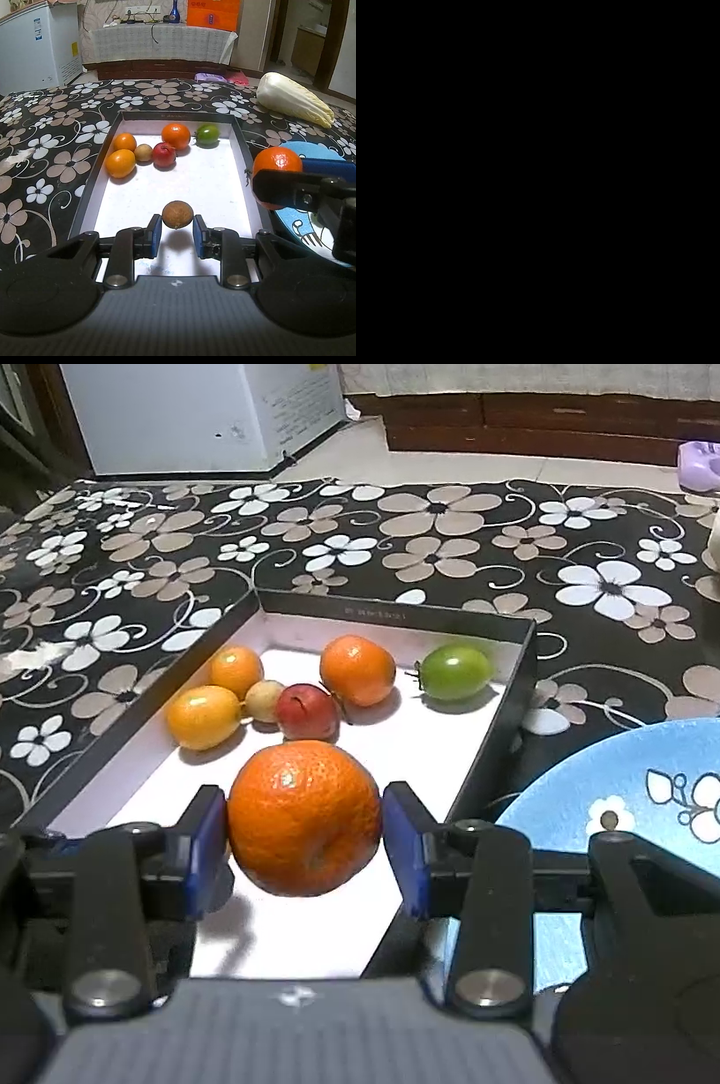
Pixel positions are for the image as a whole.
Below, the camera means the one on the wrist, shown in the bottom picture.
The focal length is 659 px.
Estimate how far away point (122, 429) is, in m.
2.153
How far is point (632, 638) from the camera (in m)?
0.348
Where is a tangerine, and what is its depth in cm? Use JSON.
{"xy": [304, 828], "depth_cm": 13.4}
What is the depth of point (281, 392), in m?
1.959
